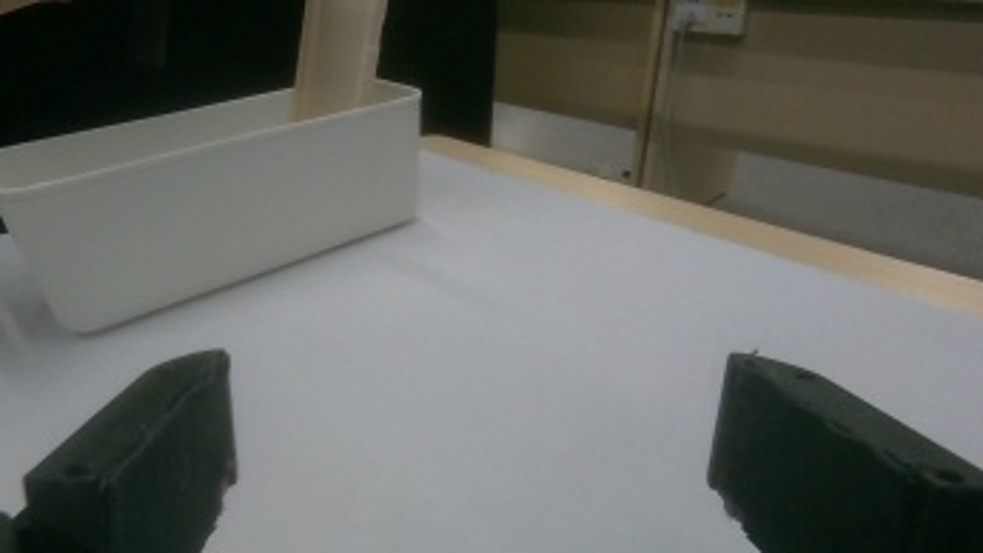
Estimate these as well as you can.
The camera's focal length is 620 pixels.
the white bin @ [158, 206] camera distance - 35.6 centimeters.
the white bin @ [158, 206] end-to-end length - 25.8 centimeters.
